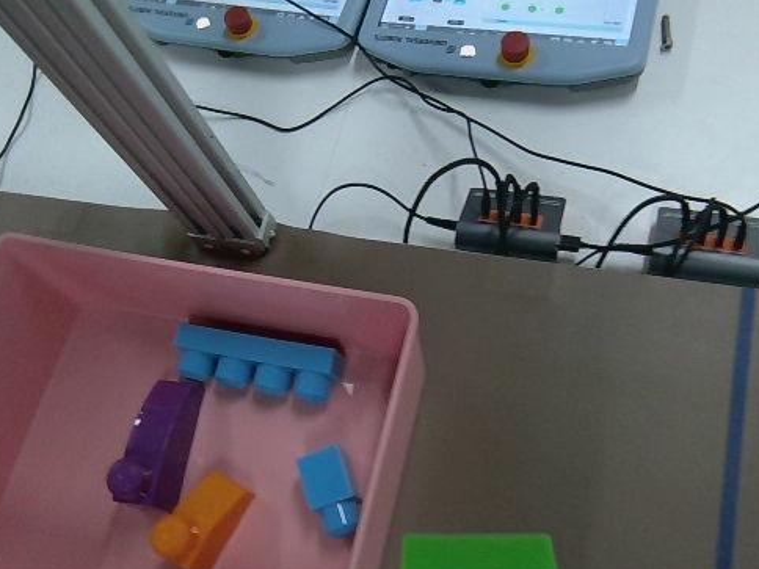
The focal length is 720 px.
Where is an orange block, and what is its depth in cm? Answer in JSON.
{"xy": [193, 533], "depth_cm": 48.8}
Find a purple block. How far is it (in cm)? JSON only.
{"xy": [149, 475], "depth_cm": 49.9}
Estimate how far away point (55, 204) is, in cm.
65.8
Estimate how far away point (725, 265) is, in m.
0.609
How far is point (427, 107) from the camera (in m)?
0.761
